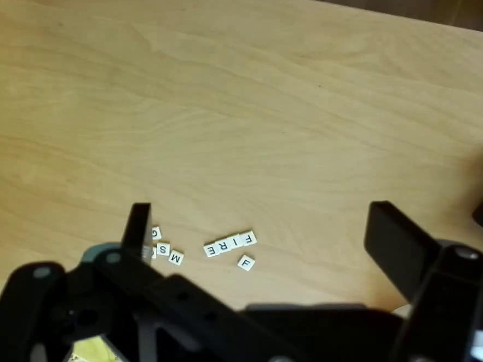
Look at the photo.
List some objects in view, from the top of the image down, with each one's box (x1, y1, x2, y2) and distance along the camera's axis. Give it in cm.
1. white object: [239, 230, 257, 246], 56.5 cm
2. white object: [215, 238, 232, 254], 57.5 cm
3. white object: [157, 242, 170, 256], 59.6 cm
4. white object: [204, 242, 220, 257], 58.3 cm
5. white object: [168, 250, 184, 266], 60.0 cm
6. white object: [237, 255, 255, 271], 58.0 cm

